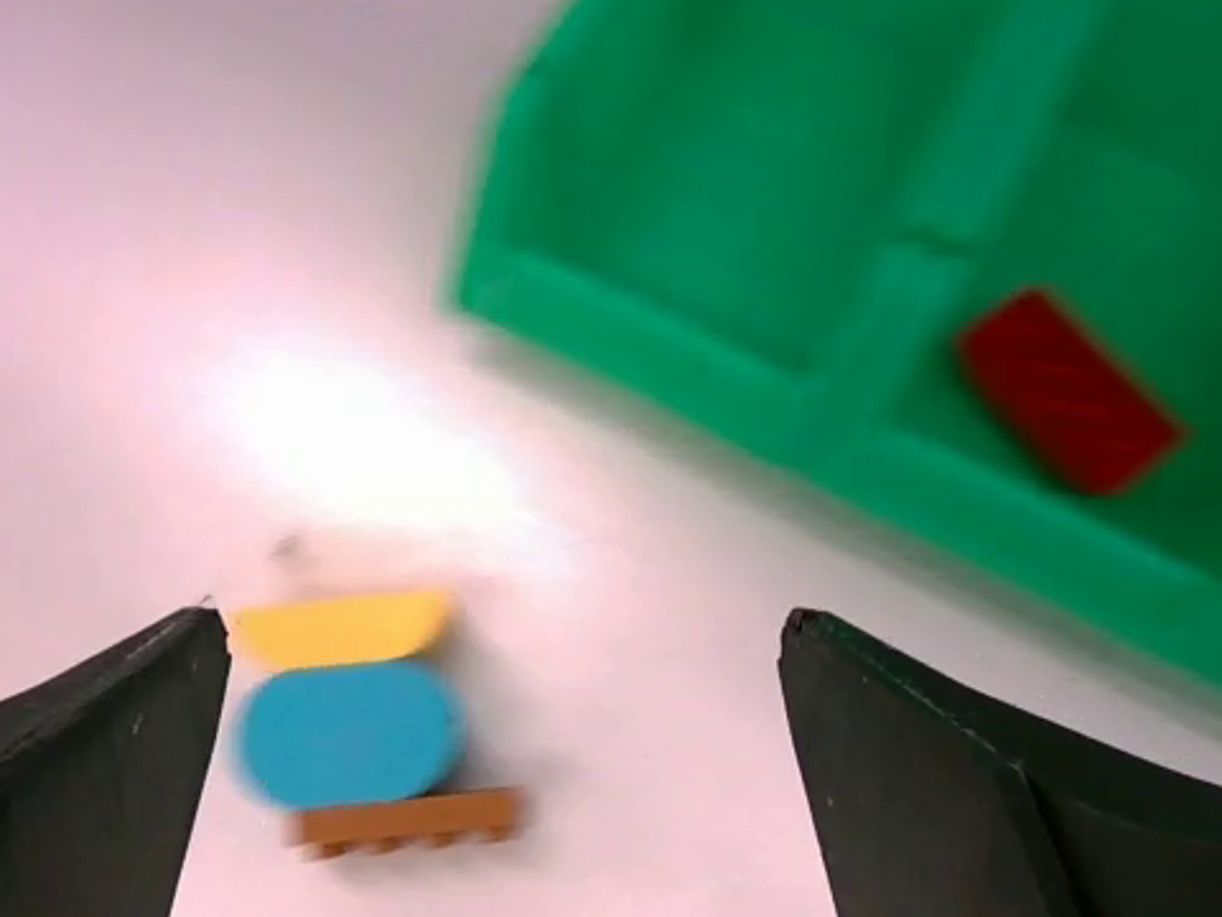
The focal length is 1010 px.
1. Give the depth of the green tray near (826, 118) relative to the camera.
Roughly 0.349 m.
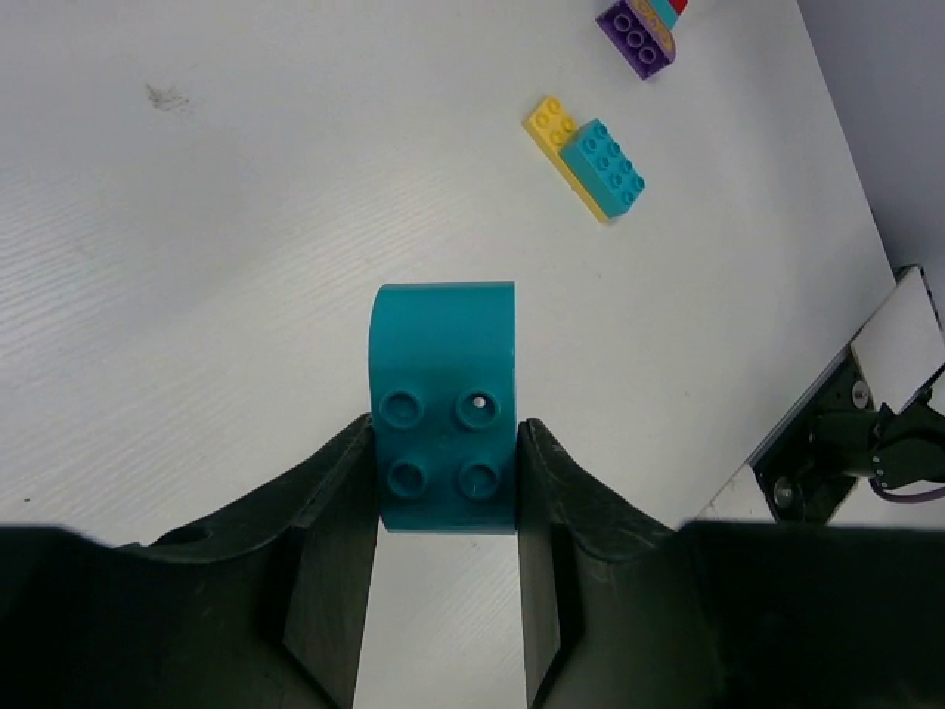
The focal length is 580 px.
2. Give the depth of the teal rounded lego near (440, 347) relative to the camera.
Roughly 0.123 m.
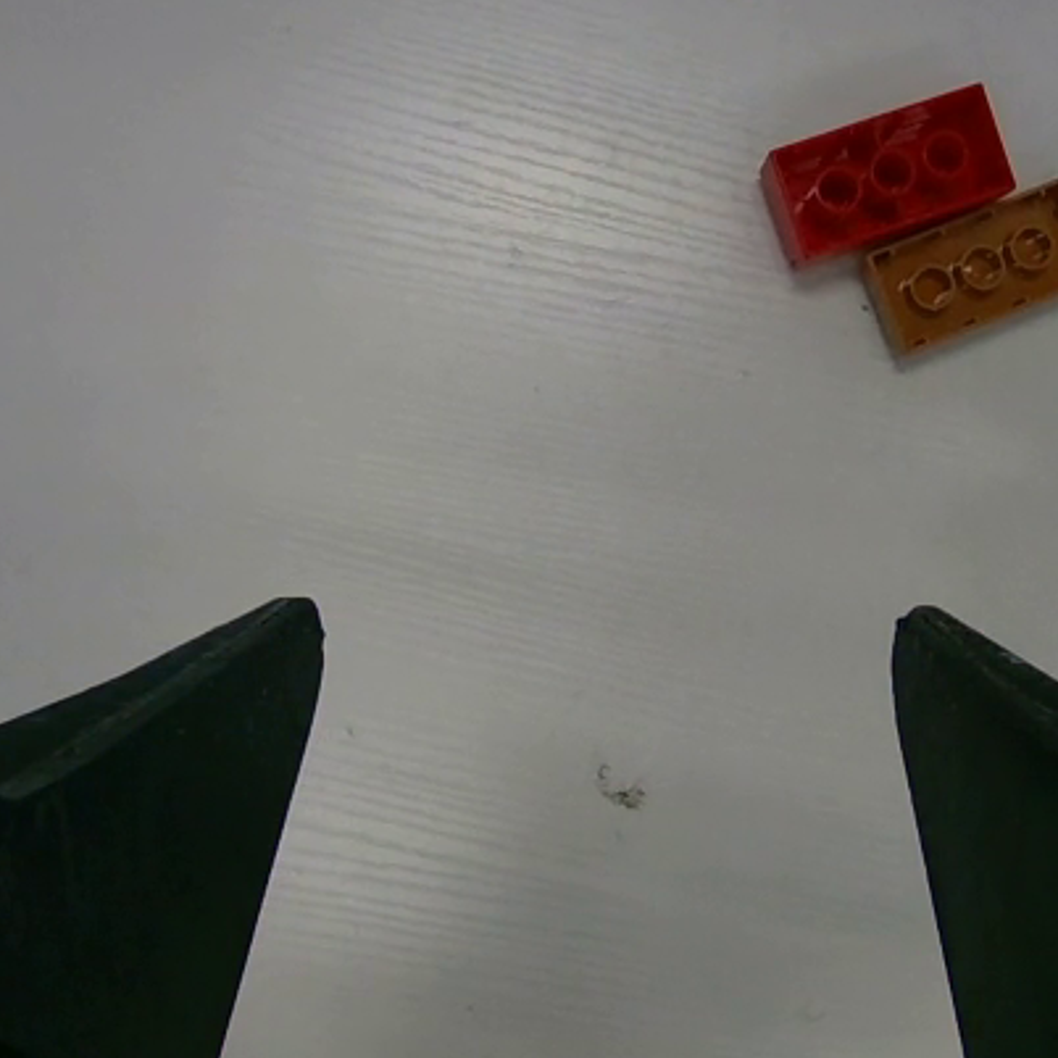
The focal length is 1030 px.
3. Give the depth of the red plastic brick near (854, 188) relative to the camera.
Roughly 0.285 m.
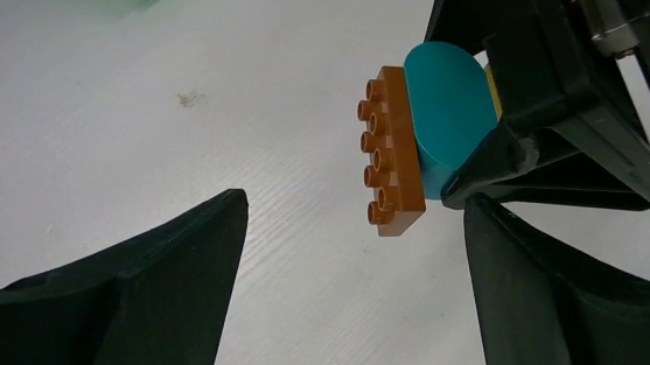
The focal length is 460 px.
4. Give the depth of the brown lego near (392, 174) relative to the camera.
Roughly 0.173 m.
